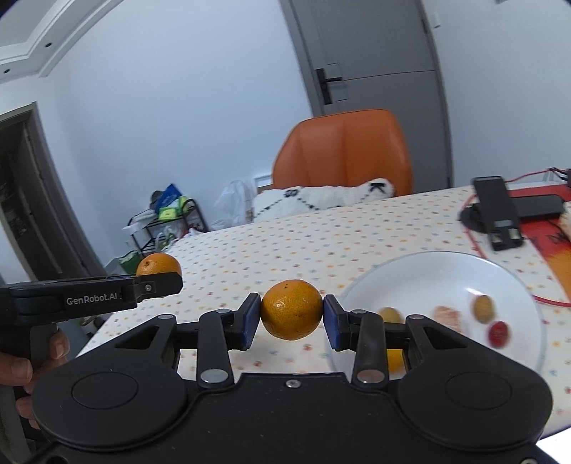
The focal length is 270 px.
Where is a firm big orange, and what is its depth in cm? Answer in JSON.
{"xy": [292, 306], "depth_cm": 12.6}
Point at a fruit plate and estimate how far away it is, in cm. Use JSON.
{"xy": [413, 284], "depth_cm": 27.3}
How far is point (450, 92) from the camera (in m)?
1.241
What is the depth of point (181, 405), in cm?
4.4
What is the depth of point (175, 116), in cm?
163.7
